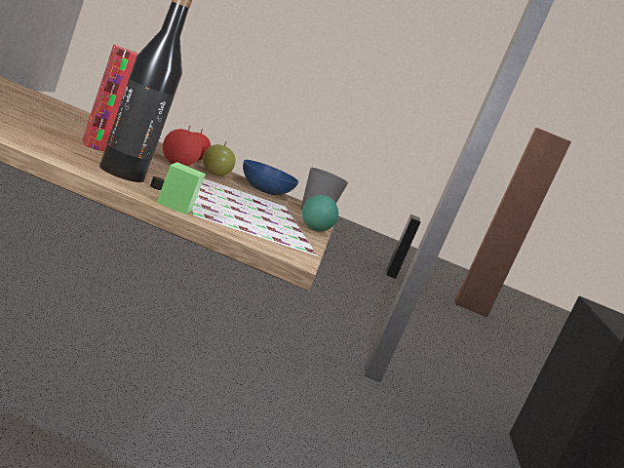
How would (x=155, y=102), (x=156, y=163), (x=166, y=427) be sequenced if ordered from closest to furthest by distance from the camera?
(x=155, y=102) < (x=156, y=163) < (x=166, y=427)

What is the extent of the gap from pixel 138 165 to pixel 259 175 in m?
0.352

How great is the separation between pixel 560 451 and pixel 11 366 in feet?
5.519

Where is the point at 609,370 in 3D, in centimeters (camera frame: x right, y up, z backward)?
(86.9, -40.0, -231.6)

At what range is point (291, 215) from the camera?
1.468m

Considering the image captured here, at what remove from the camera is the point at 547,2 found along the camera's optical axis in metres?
2.715

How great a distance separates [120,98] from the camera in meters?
1.344

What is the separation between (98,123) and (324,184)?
17.40 inches

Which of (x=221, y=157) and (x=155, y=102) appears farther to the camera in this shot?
(x=221, y=157)

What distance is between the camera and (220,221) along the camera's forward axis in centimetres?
122.0

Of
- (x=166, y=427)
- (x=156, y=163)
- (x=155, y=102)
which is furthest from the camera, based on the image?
(x=166, y=427)

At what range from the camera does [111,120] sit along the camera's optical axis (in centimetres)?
135.1

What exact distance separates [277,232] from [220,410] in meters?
1.152

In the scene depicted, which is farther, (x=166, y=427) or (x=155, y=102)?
(x=166, y=427)

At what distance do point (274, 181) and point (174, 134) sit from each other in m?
0.218

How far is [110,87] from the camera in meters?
1.330

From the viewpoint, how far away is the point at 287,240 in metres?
1.275

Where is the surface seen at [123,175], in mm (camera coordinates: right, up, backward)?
(-299, 94, -1233)

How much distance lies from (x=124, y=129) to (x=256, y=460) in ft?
3.934

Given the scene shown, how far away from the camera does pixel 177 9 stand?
1198 mm

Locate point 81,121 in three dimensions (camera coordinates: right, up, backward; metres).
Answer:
(-0.459, 0.224, -1.545)

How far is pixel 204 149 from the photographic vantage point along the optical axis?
1.599 m
